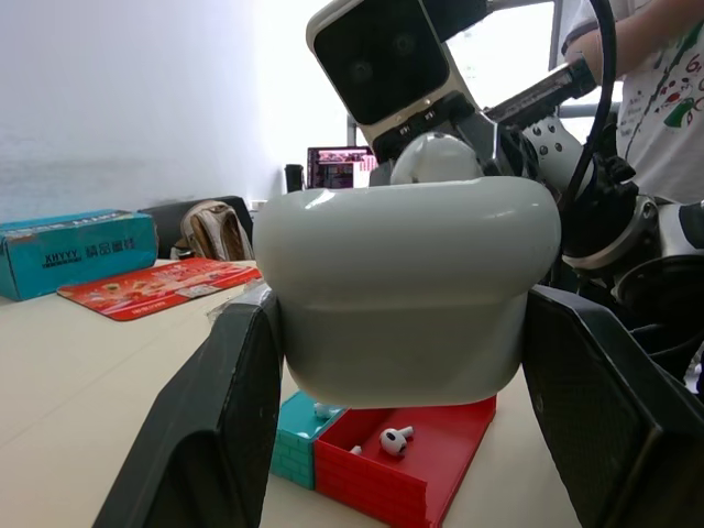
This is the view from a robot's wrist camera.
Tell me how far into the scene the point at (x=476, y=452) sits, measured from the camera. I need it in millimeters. I'd say 293 millimeters.
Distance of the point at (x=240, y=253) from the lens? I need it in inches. Its depth is about 53.5 inches.
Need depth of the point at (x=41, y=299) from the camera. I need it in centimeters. Close to 65.9 centimeters.
